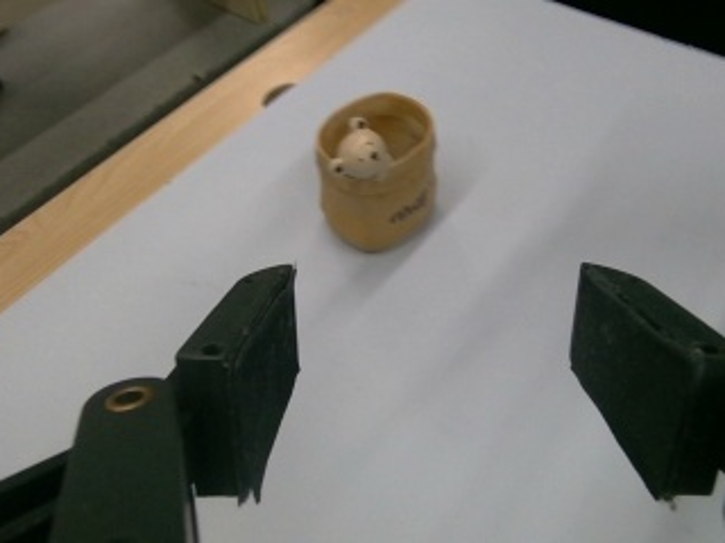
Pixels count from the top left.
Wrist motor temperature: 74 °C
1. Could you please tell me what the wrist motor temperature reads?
74 °C
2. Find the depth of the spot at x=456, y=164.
~0.392 m
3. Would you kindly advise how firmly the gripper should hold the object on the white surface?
Gently, in case it's fragile.
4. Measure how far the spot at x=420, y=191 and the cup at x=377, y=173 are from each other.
~0.049 m
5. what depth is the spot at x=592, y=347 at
~0.092 m
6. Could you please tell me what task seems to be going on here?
The robot seems to be getting ready to pick up the tan container.
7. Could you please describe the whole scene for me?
A dark two-fingered gripper is open above a white surface. Beyond its fingers stands a tan, sack-like container with a small pale animal figure peeking out of it. A strip of light wood and a grey area can be seen at the upper left.
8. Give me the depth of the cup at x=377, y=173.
~0.288 m
